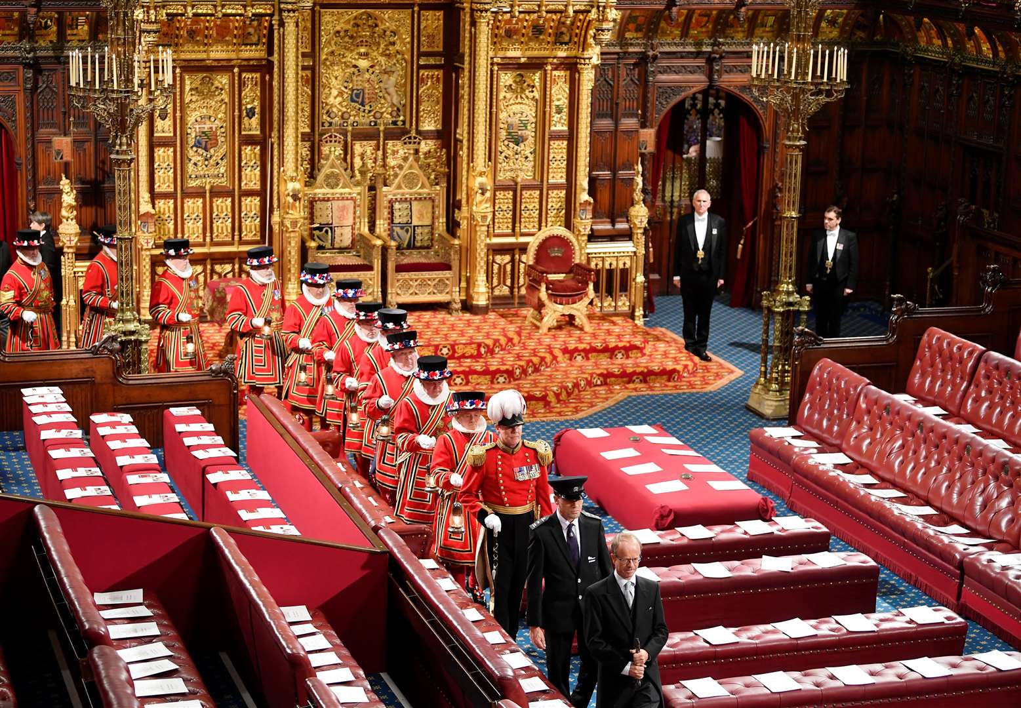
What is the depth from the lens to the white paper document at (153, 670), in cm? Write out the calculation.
Opposite edges: (129, 672), (177, 665)
True span parallel to the image plane ≈ 21.5 cm
Apparent span = √((177 − 129)² + (672 − 665)²) = 49 px
Focal length ≈ 1610 px
Distance from the camera = focal length × true span ÷ apparent span = 1610 × 21.5 ÷ 49 = 706.4 cm
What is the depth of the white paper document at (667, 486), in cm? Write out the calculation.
Opposite edges: (648, 489), (685, 484)
True span parallel to the image plane ≈ 25.9 cm
Apparent span = √((685 − 648)² + (489 − 484)²) = 37 px
Distance from the camera = focal length × true span ÷ apparent span = 1610 × 25.9 ÷ 37 = 1127.0 cm
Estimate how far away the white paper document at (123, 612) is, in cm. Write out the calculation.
Opposite edges: (100, 615), (151, 610)
True span parallel to the image plane ≈ 24.9 cm
Apparent span = √((151 − 100)² + (615 − 610)²) = 51 px
Distance from the camera = focal length × true span ÷ apparent span = 1610 × 24.9 ÷ 51 = 786.1 cm
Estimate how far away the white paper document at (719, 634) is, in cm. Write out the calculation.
Opposite edges: (693, 631), (739, 640)
True span parallel to the image plane ≈ 25.0 cm
Apparent span = √((739 − 693)² + (640 − 631)²) = 47 px
Distance from the camera = focal length × true span ÷ apparent span = 1610 × 25.0 ÷ 47 = 856.4 cm
